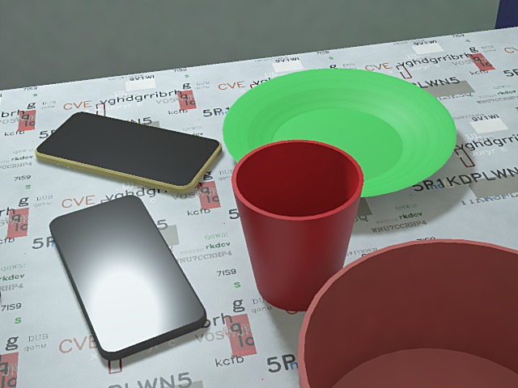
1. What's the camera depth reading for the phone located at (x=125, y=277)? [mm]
Roughly 541 mm from the viewpoint.
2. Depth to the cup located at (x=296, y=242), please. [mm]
About 466 mm from the camera.
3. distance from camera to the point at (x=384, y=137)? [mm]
That's 677 mm.
